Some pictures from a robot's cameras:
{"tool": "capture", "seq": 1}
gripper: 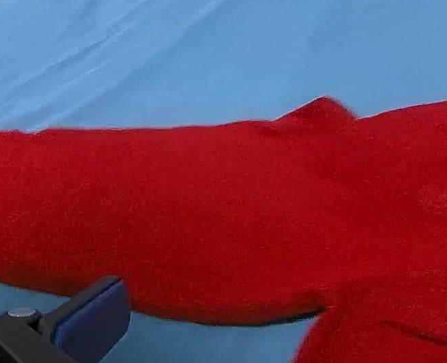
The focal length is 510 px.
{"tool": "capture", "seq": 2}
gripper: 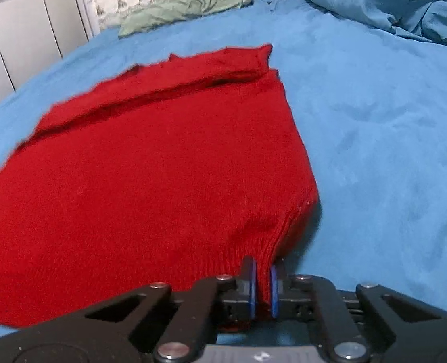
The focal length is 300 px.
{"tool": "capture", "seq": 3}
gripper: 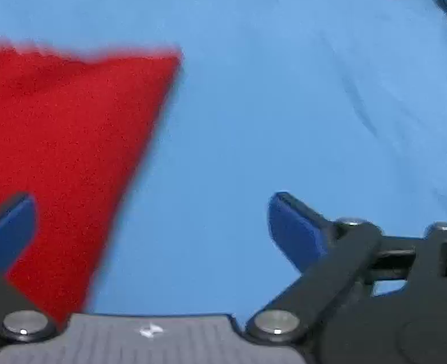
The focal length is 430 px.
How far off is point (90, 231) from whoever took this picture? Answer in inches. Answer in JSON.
{"estimate_in": 10.5}
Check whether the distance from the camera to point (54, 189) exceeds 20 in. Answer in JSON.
{"estimate": false}
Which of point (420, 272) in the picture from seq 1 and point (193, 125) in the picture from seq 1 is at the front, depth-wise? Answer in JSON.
{"estimate": "point (420, 272) in the picture from seq 1"}
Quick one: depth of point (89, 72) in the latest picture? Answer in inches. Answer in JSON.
{"estimate_in": 15.0}
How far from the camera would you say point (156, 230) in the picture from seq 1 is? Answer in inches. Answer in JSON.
{"estimate_in": 11.1}
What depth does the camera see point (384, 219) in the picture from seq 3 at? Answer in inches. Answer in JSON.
{"estimate_in": 12.7}
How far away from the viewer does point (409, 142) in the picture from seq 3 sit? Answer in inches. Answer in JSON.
{"estimate_in": 15.4}
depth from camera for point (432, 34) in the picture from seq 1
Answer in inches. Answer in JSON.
{"estimate_in": 14.2}
